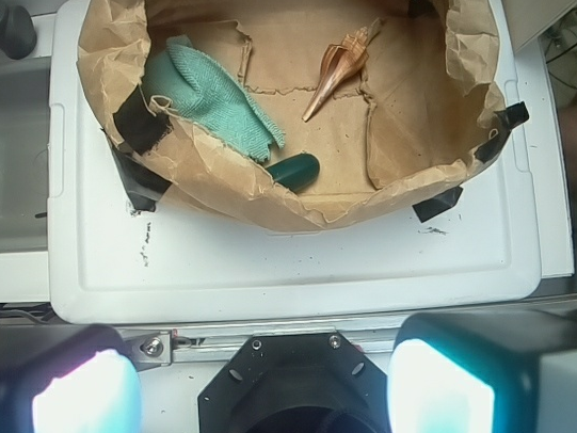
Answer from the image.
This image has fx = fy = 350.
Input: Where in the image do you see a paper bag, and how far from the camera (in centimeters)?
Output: (278, 202), 16.6 cm
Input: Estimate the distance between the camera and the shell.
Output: 28.9 cm
